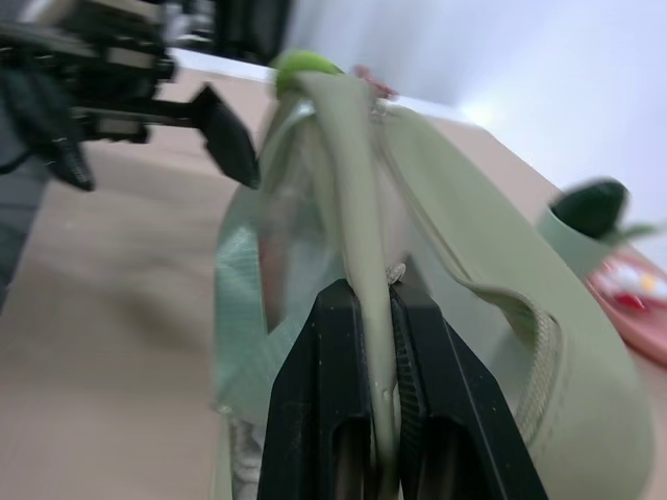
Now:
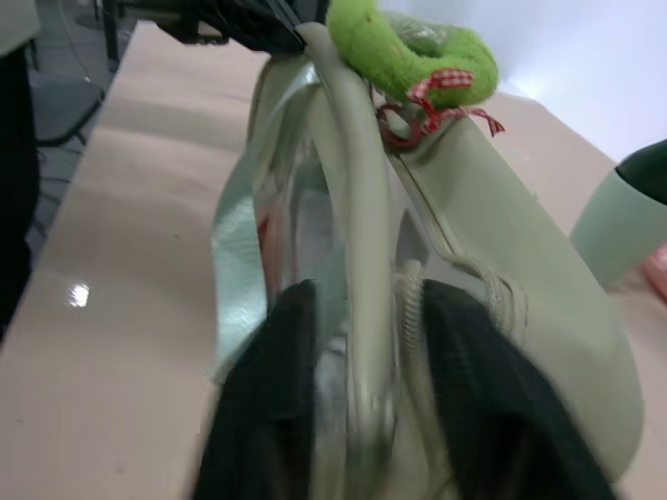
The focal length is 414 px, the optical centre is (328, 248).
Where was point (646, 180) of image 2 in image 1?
[578, 218]
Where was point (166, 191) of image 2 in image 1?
[131, 237]
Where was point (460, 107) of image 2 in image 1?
moved
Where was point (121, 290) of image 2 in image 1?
[90, 346]
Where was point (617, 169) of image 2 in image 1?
[554, 206]
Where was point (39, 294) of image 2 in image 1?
[3, 356]
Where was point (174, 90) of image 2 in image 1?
hidden
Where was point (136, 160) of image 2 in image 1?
[98, 206]
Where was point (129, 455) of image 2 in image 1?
out of view
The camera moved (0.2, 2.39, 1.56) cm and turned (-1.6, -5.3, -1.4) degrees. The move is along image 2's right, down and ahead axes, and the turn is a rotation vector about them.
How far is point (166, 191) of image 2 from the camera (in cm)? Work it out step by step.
Same point in image 1: (131, 237)
Lens distortion: small
Without the rotation = (131, 237) rotated by (1.6, 5.3, 1.4) degrees = (176, 222)
Disparity in y = 222 - 191 = 31 px
Pixels from centre = 222 - 248 = -26 px
Depth = (focal length * move down - pixels from centre * move ahead) / disparity = (414 * 2.39 - (-26) * 1.56) / 31 = (989.46 - (-40.56)) / 31 = 1030.02 / 31 = 33.2 cm
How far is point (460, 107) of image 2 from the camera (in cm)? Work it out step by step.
Same point in image 1: it moved, so can't triangulate
Depth: about 14.1 cm
